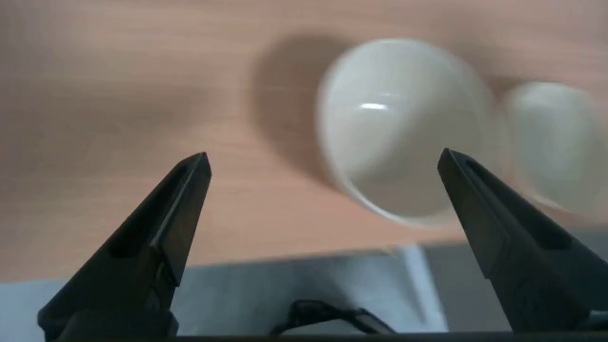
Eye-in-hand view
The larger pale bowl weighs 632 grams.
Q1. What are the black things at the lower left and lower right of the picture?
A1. Gripper fingers

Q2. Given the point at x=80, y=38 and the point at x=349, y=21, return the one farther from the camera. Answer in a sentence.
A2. The point at x=349, y=21 is the more distant one.

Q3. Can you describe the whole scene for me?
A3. A blurry view from above shows a pale bowl on a light wooden surface, with another pale, rounded dish partly in view at the right. Two black gripper fingers reach in from the lower left and lower right. Below the edge of the wood is a grey area with a dark, curved object at the bottom.

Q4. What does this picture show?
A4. It shows a gripper held above a wooden surface with pale, rounded dishes on it.

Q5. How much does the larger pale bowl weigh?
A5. The larger pale bowl weighs 632 grams.

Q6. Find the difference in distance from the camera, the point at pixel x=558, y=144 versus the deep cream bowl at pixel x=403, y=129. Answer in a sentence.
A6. The point at pixel x=558, y=144 sits 2.0 inches further back.

